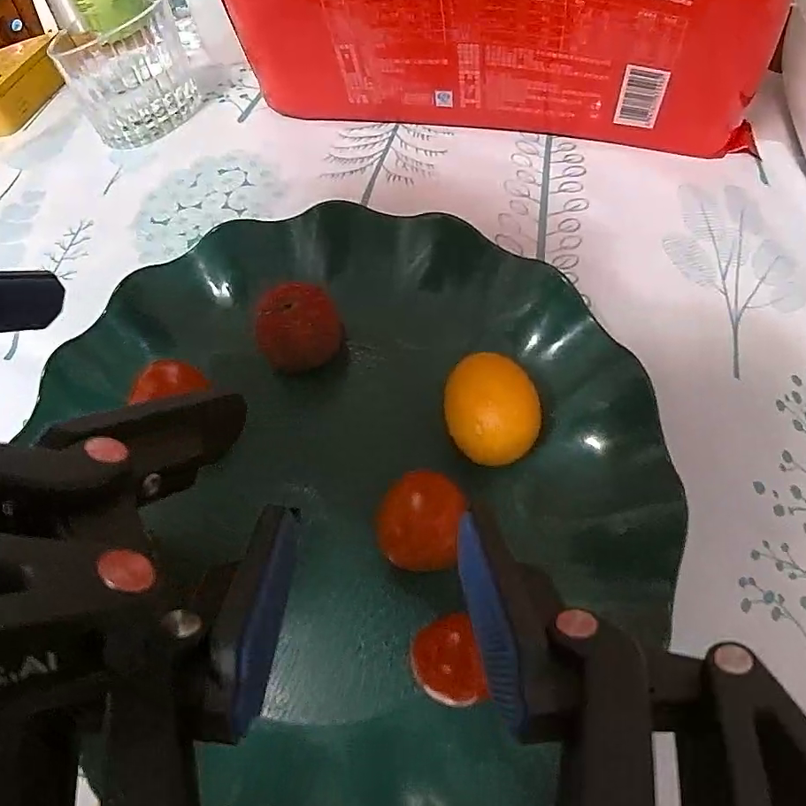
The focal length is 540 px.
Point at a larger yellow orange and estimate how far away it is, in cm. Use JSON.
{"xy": [488, 395], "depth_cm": 16.2}
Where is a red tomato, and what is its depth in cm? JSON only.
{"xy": [419, 515], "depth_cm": 15.1}
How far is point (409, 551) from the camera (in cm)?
15.1
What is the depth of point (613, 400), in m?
0.166
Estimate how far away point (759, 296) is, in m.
0.200
